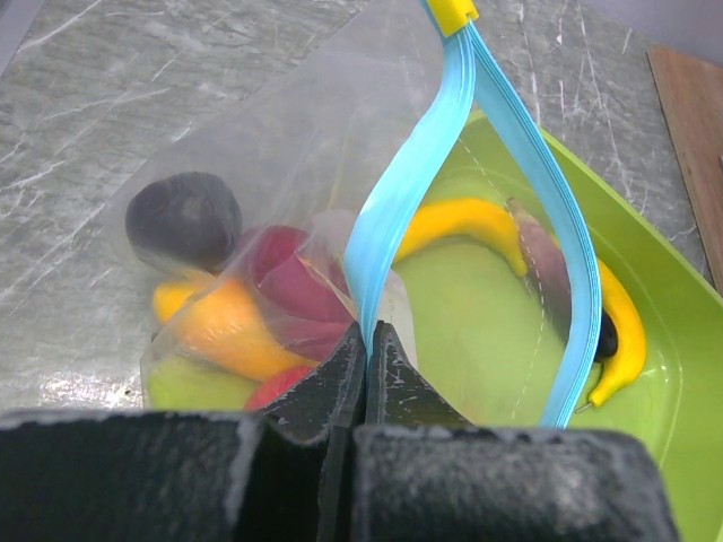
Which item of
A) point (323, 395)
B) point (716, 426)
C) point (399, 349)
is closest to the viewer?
point (323, 395)

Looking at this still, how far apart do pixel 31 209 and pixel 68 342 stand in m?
0.099

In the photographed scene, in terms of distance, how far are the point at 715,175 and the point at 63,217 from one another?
28.12 inches

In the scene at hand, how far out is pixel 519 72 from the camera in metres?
0.558

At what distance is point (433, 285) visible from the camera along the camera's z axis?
42.1 cm

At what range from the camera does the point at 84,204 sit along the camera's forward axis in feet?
1.188

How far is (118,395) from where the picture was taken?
1.069ft

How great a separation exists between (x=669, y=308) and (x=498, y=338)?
7.09 inches

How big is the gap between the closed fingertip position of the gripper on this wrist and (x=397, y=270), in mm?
267

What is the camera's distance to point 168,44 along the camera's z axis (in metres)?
0.429

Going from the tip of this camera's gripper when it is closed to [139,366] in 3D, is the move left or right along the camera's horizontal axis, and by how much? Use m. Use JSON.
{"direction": "left", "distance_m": 0.152}

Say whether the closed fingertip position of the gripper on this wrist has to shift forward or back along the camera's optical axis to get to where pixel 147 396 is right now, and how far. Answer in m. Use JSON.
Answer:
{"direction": "forward", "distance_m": 0.168}

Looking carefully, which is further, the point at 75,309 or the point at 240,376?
the point at 75,309

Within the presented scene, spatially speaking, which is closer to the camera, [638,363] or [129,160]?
[129,160]

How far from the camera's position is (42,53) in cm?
39.2

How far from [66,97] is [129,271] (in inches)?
5.88

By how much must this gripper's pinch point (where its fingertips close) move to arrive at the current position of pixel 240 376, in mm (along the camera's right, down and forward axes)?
(-69, 38, 115)

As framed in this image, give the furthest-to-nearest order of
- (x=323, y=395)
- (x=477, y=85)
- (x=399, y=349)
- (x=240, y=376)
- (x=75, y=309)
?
(x=75, y=309) → (x=240, y=376) → (x=477, y=85) → (x=399, y=349) → (x=323, y=395)

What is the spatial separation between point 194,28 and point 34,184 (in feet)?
0.637

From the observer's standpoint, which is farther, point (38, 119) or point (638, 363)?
point (638, 363)

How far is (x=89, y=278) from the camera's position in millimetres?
346

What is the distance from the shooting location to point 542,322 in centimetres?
44.2

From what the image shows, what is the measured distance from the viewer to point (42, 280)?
33.7 cm

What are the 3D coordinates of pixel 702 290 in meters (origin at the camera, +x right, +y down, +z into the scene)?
(0.310, 0.018, 0.418)

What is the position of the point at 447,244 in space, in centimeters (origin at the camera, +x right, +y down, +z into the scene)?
(7.9, -2.4, 43.9)

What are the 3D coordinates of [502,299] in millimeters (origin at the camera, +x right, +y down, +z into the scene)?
(129, 26, 437)

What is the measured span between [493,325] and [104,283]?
0.306 meters
